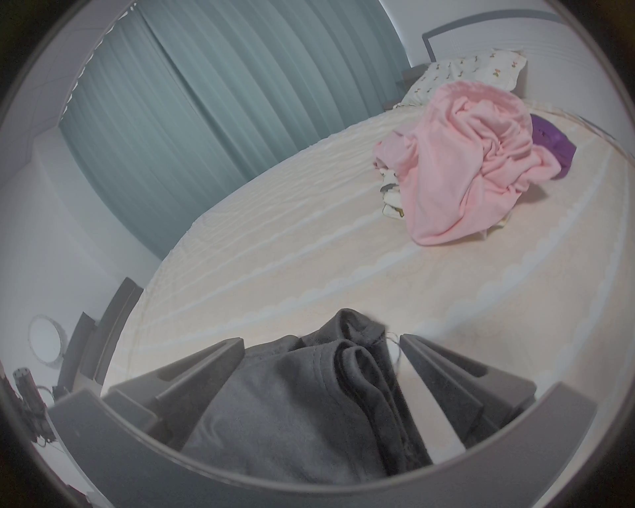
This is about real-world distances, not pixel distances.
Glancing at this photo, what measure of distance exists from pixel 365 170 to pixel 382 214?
165mm

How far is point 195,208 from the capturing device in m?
1.451

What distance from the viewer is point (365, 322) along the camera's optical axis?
0.109 meters

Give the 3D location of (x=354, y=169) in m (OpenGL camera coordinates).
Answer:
(0.082, 0.186, -0.350)

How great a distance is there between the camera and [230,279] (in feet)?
0.909

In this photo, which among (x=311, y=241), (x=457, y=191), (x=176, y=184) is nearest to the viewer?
(x=457, y=191)

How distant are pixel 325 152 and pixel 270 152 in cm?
83.5

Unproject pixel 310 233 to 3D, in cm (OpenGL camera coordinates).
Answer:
(-1.0, 3.1, -25.6)

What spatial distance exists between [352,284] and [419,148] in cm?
16.3

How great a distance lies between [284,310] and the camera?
17.8 centimetres

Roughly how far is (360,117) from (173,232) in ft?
7.154

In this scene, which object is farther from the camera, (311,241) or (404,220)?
(311,241)

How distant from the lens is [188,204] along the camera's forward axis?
1410mm

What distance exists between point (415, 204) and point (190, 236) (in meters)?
1.019

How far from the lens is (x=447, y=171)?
0.125m

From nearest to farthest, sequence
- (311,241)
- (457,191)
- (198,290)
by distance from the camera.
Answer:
(457,191), (311,241), (198,290)

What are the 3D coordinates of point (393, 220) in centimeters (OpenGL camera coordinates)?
(9.1, 4.0, -19.4)

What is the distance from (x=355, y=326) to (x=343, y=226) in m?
0.149

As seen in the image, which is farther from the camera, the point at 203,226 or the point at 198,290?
the point at 203,226

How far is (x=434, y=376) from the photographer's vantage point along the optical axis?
0.056m

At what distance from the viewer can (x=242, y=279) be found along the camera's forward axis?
26.1cm

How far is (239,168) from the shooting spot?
1.256 meters

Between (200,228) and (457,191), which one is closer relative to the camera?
(457,191)
